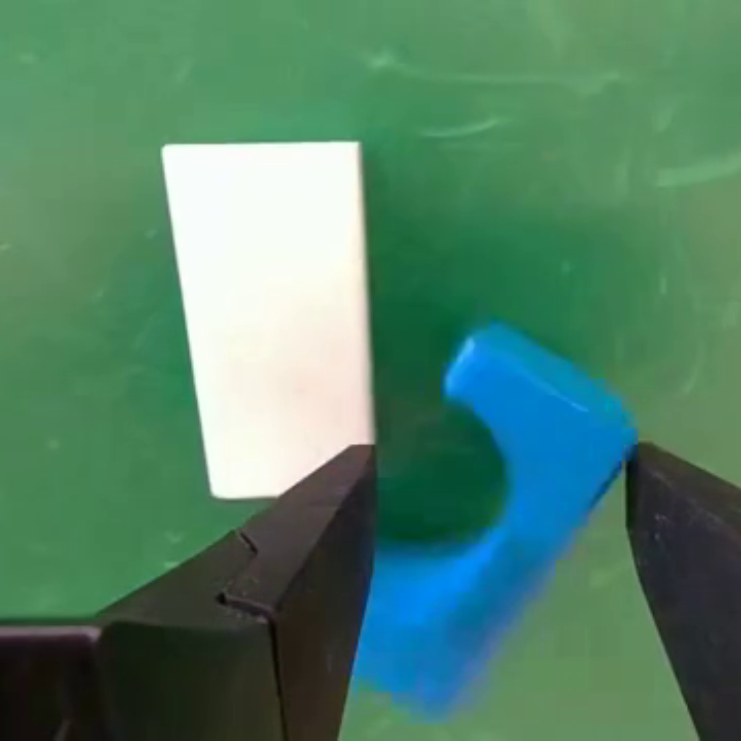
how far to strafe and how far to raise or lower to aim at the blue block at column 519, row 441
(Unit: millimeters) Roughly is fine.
right: 1 / up: 5

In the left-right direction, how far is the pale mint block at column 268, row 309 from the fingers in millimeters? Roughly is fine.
left: 41

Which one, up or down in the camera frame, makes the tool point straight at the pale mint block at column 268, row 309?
up

